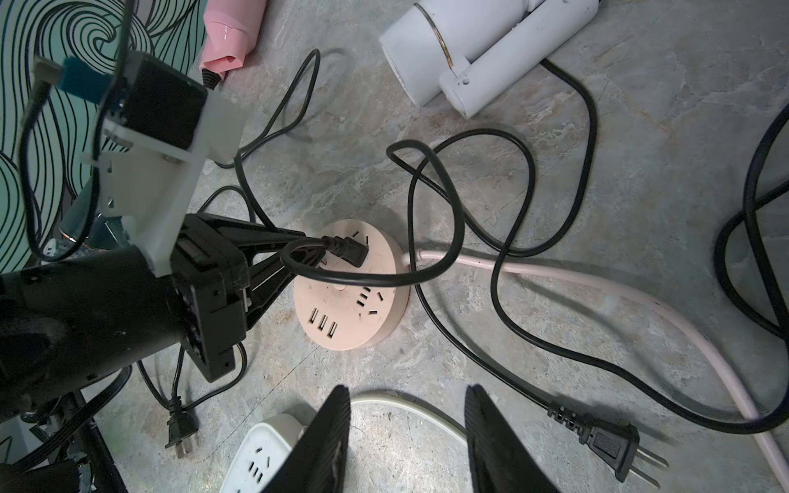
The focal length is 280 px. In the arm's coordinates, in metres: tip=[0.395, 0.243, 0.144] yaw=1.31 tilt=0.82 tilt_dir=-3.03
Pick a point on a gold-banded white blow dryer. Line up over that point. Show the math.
Gold-banded white blow dryer: pixel (410, 55)
Spot straight below the gripper: (466, 363)
Error right in the picture ≈ -0.022 m
Error up in the picture ≈ 0.226 m
Picture right, in the arm's axes = (cos(yaw), sin(yaw)) = (cos(1.31), sin(1.31)) = (0.258, 0.966)
Picture up, in the arm's axes = (-sin(yaw), cos(yaw)) = (-0.966, 0.258)
Move = error right × picture right + error up × picture up = -0.022 × (0.258, 0.966) + 0.226 × (-0.966, 0.258) = (-0.224, 0.037) m
Target = tip + move = (0.395, 0.243) + (-0.224, 0.037) = (0.171, 0.280) m
Length of the move = √((-0.224)² + 0.037²) = 0.227 m
Lined up before the move (within 0.02 m)? 0.227 ≥ 0.02, so no
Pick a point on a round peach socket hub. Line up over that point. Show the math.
Round peach socket hub: pixel (350, 312)
Spot straight below the gripper: (466, 363)
Error right in the picture ≈ -0.091 m
Error up in the picture ≈ 0.037 m
Picture right, in the arm's axes = (cos(yaw), sin(yaw)) = (cos(1.31), sin(1.31)) = (0.258, 0.966)
Picture up, in the arm's axes = (-sin(yaw), cos(yaw)) = (-0.966, 0.258)
Move = error right × picture right + error up × picture up = -0.091 × (0.258, 0.966) + 0.037 × (-0.966, 0.258) = (-0.059, -0.078) m
Target = tip + move = (0.395, 0.243) + (-0.059, -0.078) = (0.336, 0.165) m
Length of the move = √((-0.059)² + (-0.078)²) = 0.098 m
Lined up before the move (within 0.02 m)? 0.098 ≥ 0.02, so no
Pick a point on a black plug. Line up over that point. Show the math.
Black plug: pixel (352, 252)
Spot straight below the gripper: (466, 363)
Error right in the picture ≈ -0.083 m
Error up in the picture ≈ 0.081 m
Picture right, in the arm's axes = (cos(yaw), sin(yaw)) = (cos(1.31), sin(1.31)) = (0.258, 0.966)
Picture up, in the arm's axes = (-sin(yaw), cos(yaw)) = (-0.966, 0.258)
Move = error right × picture right + error up × picture up = -0.083 × (0.258, 0.966) + 0.081 × (-0.966, 0.258) = (-0.100, -0.059) m
Target = tip + move = (0.395, 0.243) + (-0.100, -0.059) = (0.295, 0.184) m
Length of the move = √((-0.100)² + (-0.059)²) = 0.116 m
Lined up before the move (within 0.02 m)? 0.116 ≥ 0.02, so no
